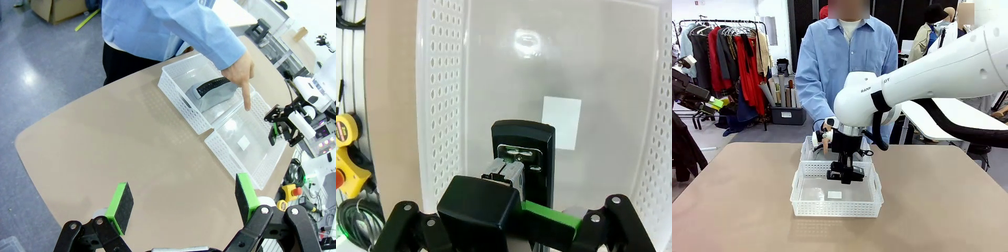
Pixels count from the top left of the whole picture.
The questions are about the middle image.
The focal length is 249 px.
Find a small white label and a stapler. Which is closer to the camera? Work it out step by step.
Small white label: at (562, 122), depth ~ 23.3 cm
Stapler: at (524, 147), depth ~ 12.3 cm
Comparison: 12.3 < 23.3
Closer: stapler
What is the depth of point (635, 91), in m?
0.21
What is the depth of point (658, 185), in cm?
19.6
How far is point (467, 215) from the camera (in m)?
0.09
